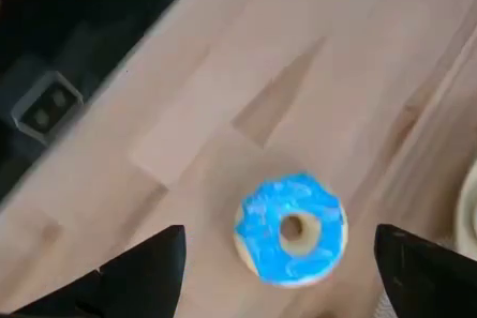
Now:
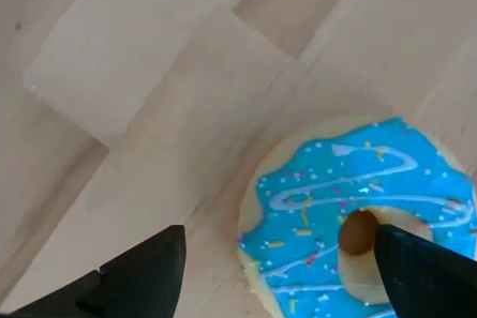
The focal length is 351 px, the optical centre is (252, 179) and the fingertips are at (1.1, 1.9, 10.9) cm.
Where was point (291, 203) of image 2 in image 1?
[257, 210]
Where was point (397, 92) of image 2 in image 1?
[309, 161]
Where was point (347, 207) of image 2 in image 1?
[282, 211]
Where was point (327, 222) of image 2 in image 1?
[274, 218]
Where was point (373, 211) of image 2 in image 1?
[294, 214]
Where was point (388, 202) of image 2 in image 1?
[300, 210]
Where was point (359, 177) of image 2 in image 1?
[287, 198]
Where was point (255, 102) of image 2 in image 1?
[241, 167]
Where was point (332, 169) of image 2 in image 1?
[275, 195]
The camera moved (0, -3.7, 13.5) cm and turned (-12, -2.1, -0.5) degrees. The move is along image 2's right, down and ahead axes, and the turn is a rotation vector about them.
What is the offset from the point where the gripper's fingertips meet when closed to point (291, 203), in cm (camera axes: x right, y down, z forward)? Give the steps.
Same point in image 1: (257, 210)
Lens distortion: small
Without the rotation = (257, 210) rotated by (12, 2.1, 0.5) degrees = (270, 136)
Shift in y = 136 - 203 = -67 px
Pixels from centre = 136 - 179 = -43 px
Depth = (focal length * move down - pixels from centre * move ahead) / shift = (351 * (-3.7) - (-43) * 13.5) / (-67) = (-1298.7 - (-580.5)) / (-67) = -718.2 / (-67) = 10.7 cm
Right of the camera = (x - centre x) * depth / focal length = (291 - 252) * 10.7 / 351 = 1.2 cm
Down from the camera = (y - centre y) * depth / focal length = (203 - 179) * 10.7 / 351 = 0.7 cm
From the fingertips = (right, down, depth) - fingertips = (1.2, 0.7, 10.7) - (1.1, 1.9, 10.9) = (0.1, -1.2, -0.2) cm
Would the fingertips close on that exact spot? maybe
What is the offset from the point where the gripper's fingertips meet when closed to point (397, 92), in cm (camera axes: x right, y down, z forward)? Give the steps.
Same point in image 1: (309, 161)
Lens distortion: small
Without the rotation = (309, 161) rotated by (12, 2.1, 0.5) degrees = (325, 86)
Shift in x = 325 - 397 = -72 px
Pixels from centre = 325 - 252 = 73 px
Depth = (focal length * move right - pixels from centre * move ahead) / shift = (351 * 0 - 73 * 13.5) / (-72) = (0 - 985.5) / (-72) = -985.5 / (-72) = 13.7 cm
Right of the camera = (x - centre x) * depth / focal length = (397 - 252) * 13.7 / 351 = 5.7 cm
Down from the camera = (y - centre y) * depth / focal length = (92 - 179) * 13.7 / 351 = -3.4 cm
From the fingertips = (right, down, depth) - fingertips = (5.7, -3.4, 13.7) - (1.1, 1.9, 10.9) = (4.6, -5.3, 2.8) cm
Would the fingertips close on that exact spot? no
